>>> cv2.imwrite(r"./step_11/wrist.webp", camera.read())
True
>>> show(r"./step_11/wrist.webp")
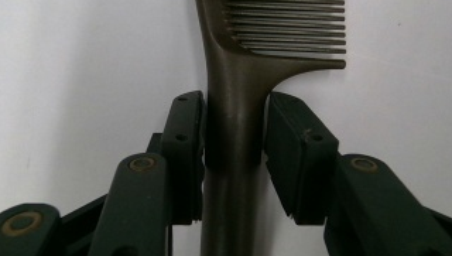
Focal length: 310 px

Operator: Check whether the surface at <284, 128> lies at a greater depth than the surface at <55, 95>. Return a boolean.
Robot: False
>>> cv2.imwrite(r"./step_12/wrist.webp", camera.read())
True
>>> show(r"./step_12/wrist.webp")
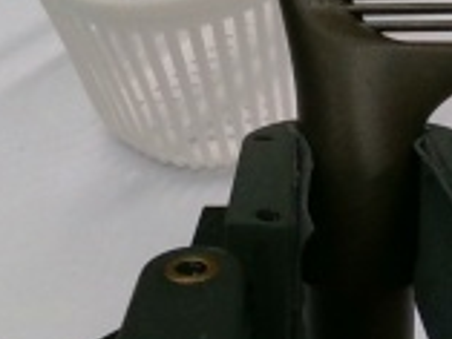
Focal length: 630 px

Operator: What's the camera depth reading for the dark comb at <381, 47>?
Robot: About 9.1 cm
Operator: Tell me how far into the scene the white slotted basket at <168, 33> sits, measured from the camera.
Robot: About 19.5 cm
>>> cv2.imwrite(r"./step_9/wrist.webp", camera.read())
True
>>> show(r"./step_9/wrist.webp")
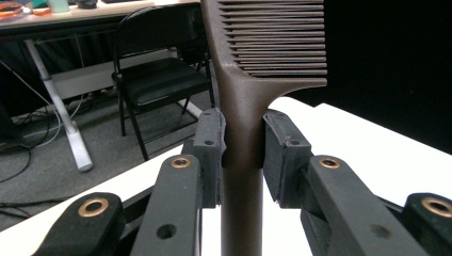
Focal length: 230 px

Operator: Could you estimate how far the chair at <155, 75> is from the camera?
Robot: About 116.4 cm
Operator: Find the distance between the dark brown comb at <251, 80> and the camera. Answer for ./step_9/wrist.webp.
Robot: About 9.7 cm
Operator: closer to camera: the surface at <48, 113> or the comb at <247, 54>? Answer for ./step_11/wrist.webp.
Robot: The comb at <247, 54>
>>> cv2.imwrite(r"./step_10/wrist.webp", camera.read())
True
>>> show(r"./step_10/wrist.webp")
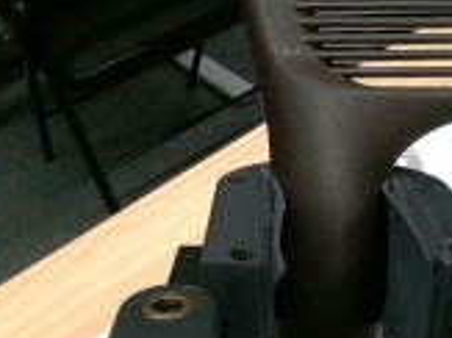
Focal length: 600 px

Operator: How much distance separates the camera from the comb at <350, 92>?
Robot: About 9.7 cm
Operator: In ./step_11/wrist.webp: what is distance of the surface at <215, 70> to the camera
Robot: About 8.9 cm
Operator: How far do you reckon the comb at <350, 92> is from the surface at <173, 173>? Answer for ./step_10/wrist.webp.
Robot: About 136.5 cm
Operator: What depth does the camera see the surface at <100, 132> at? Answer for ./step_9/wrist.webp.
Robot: About 149.4 cm
